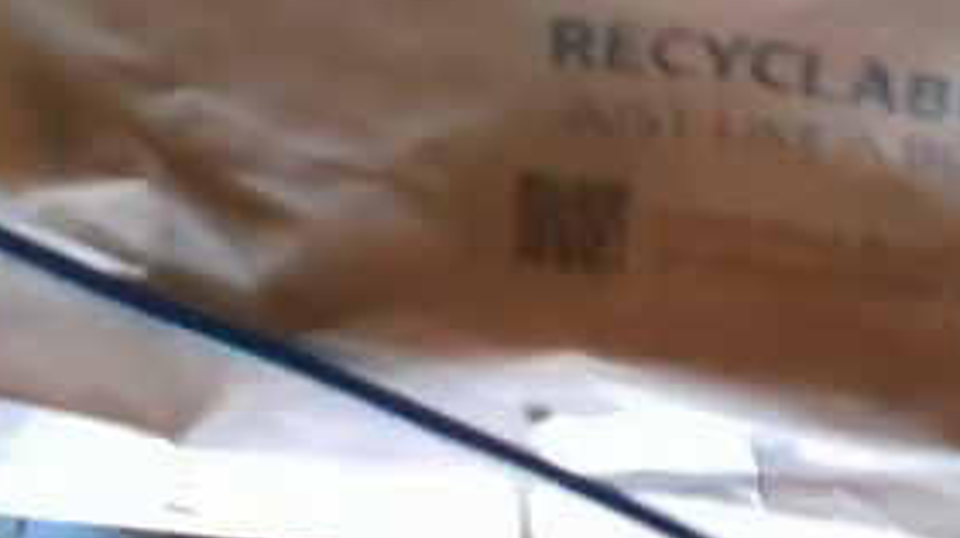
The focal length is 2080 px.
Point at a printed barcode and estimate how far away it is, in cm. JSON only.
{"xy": [570, 221], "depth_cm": 42.8}
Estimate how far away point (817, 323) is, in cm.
42.7
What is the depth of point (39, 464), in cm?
68.0
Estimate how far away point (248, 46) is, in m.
0.409
